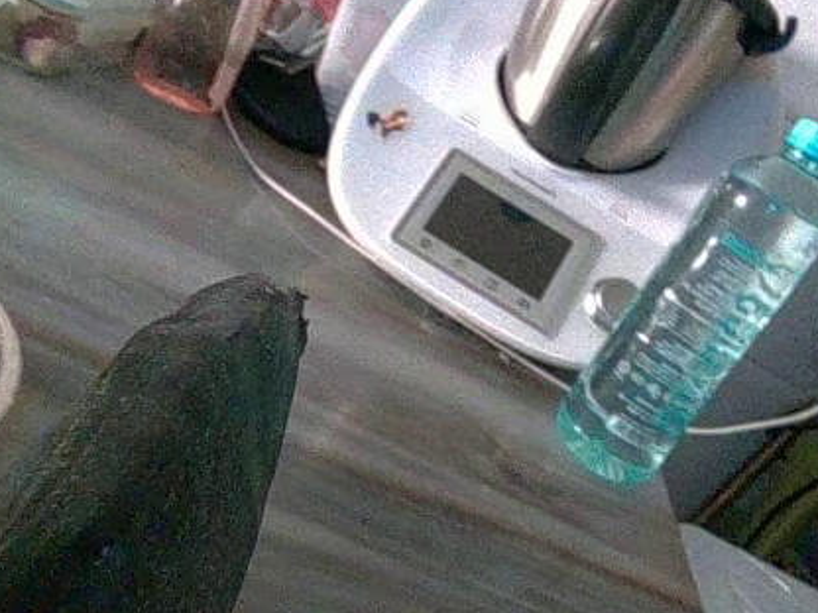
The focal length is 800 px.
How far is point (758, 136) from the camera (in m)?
0.610
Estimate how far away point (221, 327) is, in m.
0.080
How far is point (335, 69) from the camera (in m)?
0.673
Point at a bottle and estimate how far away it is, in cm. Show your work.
Position in the image: (758, 232)
Edge pixels: (661, 264), (758, 333)
Size in pixels = √((758 − 661)² + (333 − 264)²) = 119 px
Actual size ≈ 6.2 cm
Depth = focal length × actual size ÷ size in pixels = 800 × 6.2 ÷ 119 = 41.7 cm
